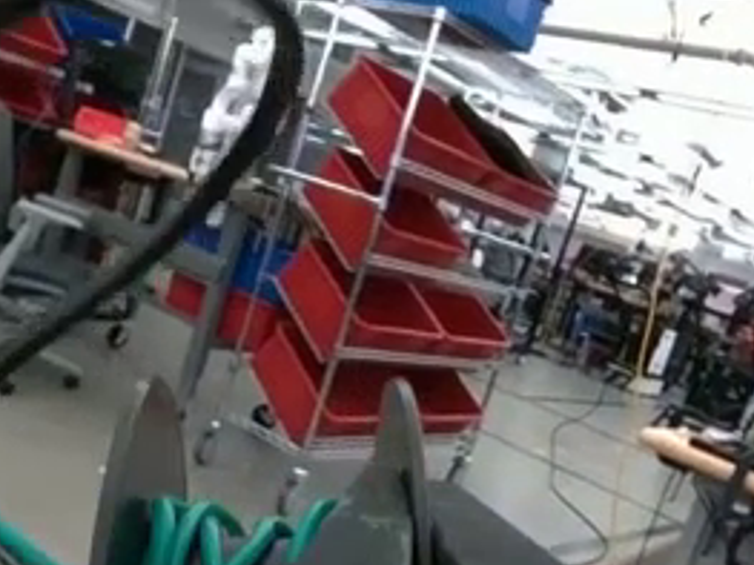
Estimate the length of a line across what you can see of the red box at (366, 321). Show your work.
Actual size ≈ 60.9 cm
Edges: (278, 279), (428, 351)
Size in pixels = √((428 - 278)² + (351 - 279)²) = 166 px
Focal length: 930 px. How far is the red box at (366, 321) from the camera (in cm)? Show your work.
Distance = focal length · actual size / size in pixels = 930 · 60.9 / 166 = 341.2 cm
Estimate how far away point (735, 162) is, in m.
5.303
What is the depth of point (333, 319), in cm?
313.3
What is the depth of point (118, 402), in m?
3.713
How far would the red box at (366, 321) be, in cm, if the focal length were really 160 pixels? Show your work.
Distance = focal length · actual size / size in pixels = 160 · 60.9 / 166 = 58.7 cm
